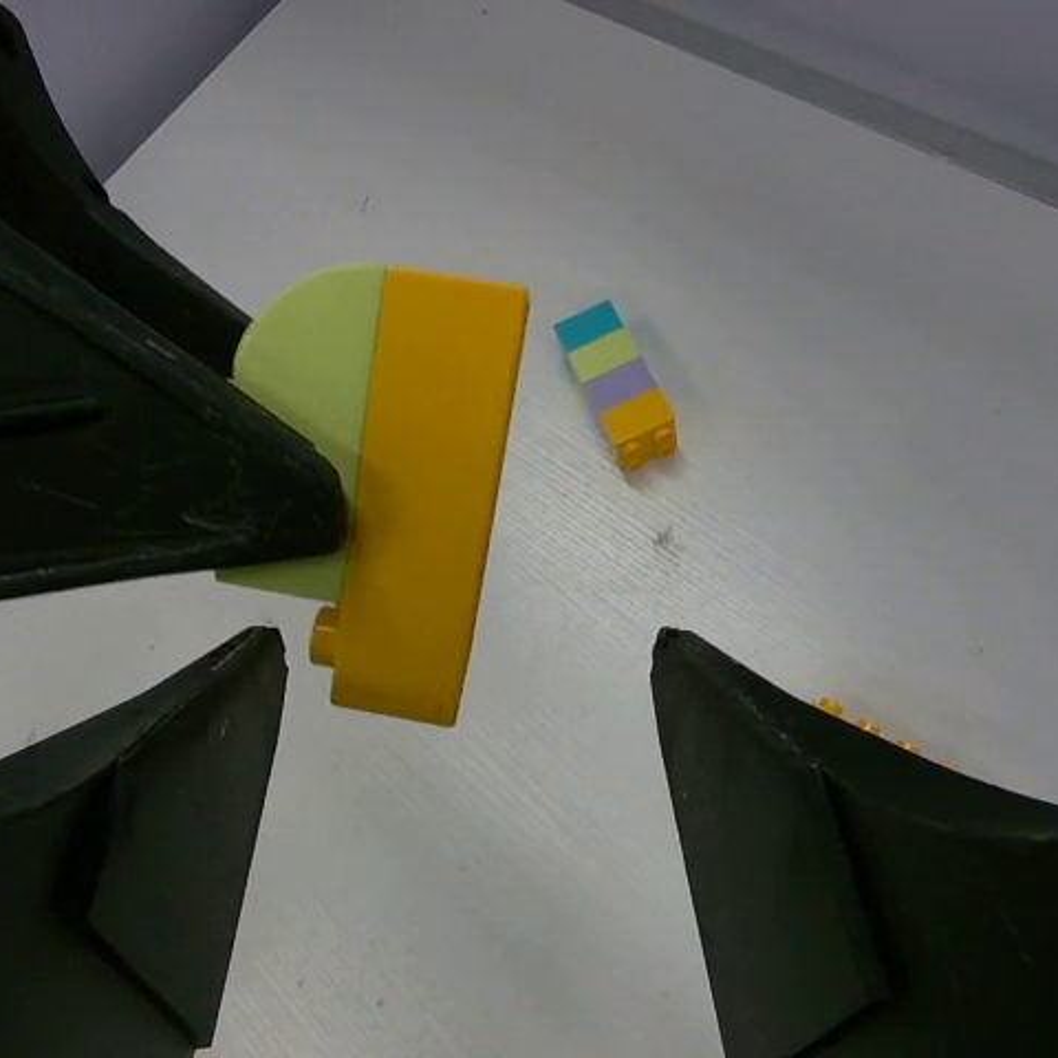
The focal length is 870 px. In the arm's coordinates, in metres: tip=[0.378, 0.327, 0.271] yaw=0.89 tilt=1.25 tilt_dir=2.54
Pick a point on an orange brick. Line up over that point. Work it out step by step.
Orange brick: pixel (424, 497)
Where the gripper would land: (464, 647)
Gap right in the picture: about 0.005 m, ignoring height (the point only appears left of the landing spot because of the viewpoint)
Gap up in the picture: about 0.010 m
Picture right, in the arm's axes = (cos(yaw), sin(yaw)) = (cos(0.89), sin(0.89)) = (0.629, 0.777)
Picture up, in the arm's axes = (-sin(yaw), cos(yaw)) = (-0.777, 0.629)
Move = gap right * picture right + gap up * picture up = 0.005 * (0.629, 0.777) + 0.010 * (-0.777, 0.629) = (-0.005, 0.010) m
Target = tip + move = (0.378, 0.327) + (-0.005, 0.010) = (0.373, 0.337) m
Length of the move = sqrt((-0.005)^2 + 0.010^2) = 0.011 m
Lined up to begin with (within 0.02 m)? 0.011 < 0.02, so yes
